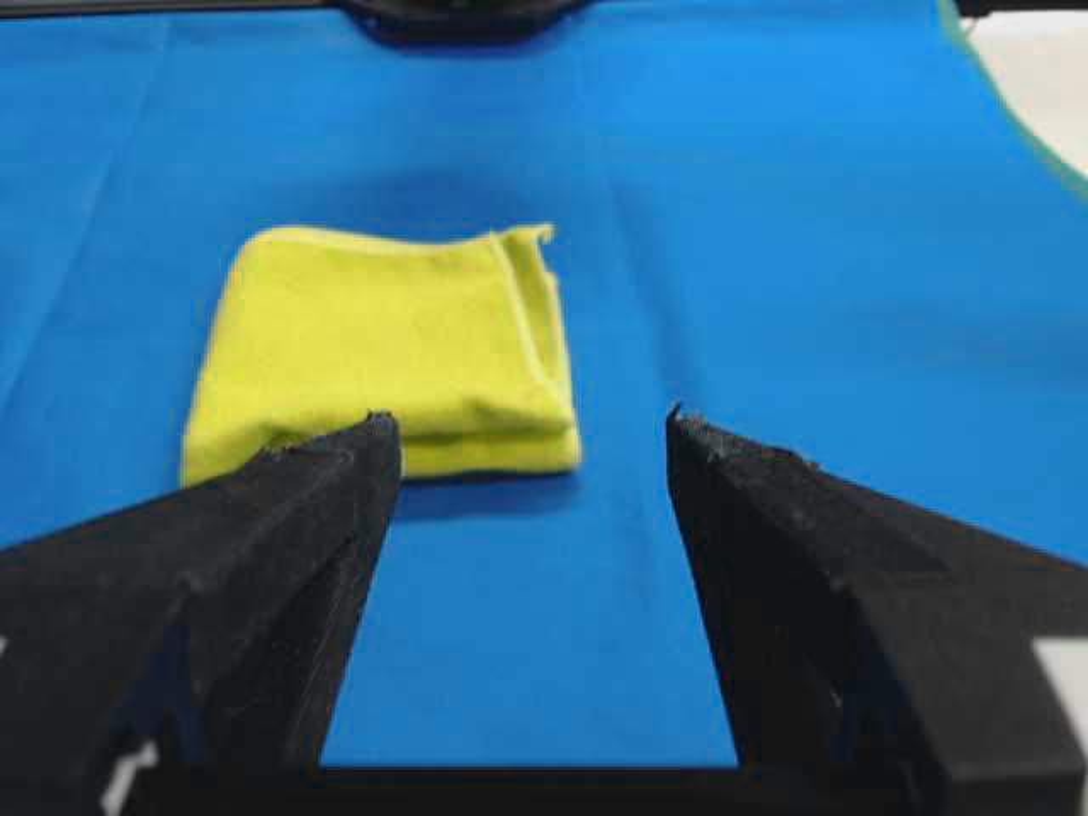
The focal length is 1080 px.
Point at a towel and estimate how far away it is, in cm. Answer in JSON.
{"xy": [342, 327], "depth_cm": 44.6}
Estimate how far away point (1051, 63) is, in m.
0.694
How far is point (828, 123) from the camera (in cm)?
62.3
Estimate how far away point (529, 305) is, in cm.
45.9
